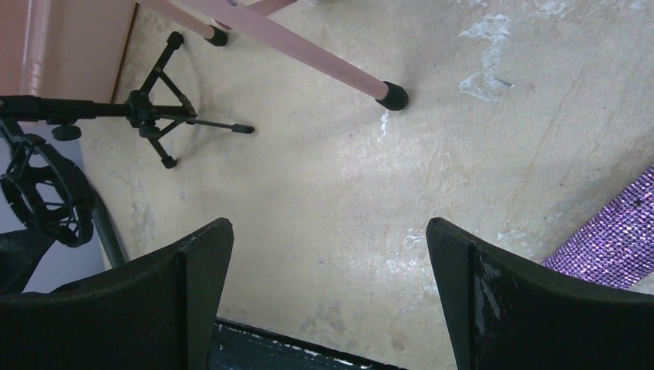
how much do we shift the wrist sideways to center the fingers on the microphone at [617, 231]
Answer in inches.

Around 6.2 inches to the right.

